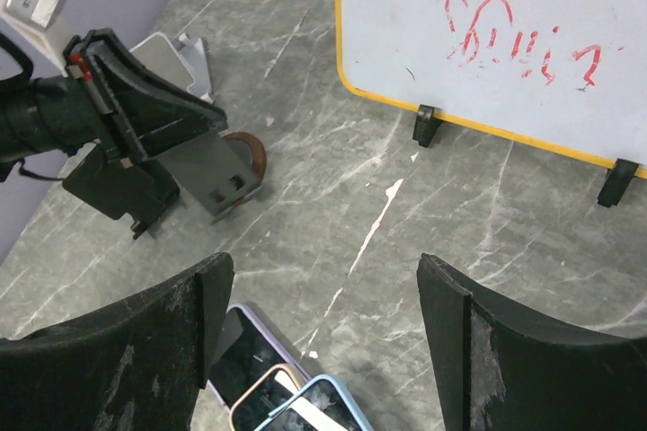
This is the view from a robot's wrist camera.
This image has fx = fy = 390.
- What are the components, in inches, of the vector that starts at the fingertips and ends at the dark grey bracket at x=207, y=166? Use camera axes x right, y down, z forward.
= (-5.0, -2.6, 9.6)
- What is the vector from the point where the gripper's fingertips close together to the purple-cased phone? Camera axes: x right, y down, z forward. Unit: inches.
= (-1.7, 4.1, 7.5)
